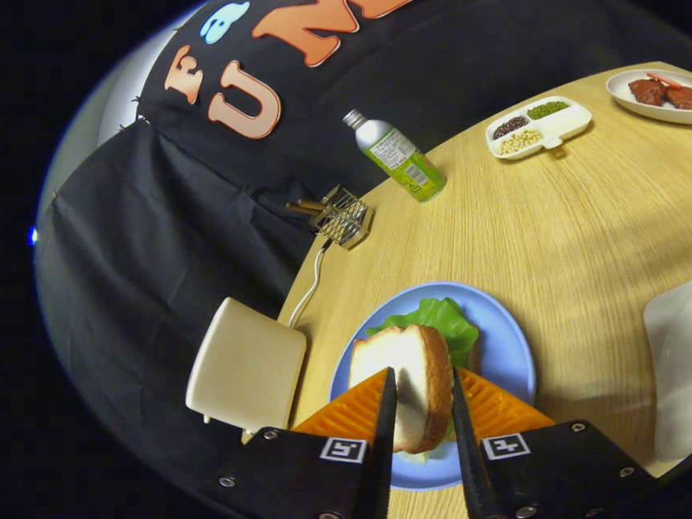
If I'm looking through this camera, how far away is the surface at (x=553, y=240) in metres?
0.168 meters
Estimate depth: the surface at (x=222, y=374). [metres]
0.305 meters
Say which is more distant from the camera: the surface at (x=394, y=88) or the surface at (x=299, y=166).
the surface at (x=299, y=166)
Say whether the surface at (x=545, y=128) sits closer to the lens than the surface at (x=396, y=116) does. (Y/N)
Y
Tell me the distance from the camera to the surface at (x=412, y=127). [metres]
0.589 meters
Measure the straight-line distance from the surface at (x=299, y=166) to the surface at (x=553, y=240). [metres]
0.910 meters
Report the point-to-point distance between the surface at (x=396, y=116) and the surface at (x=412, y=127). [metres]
0.055 meters
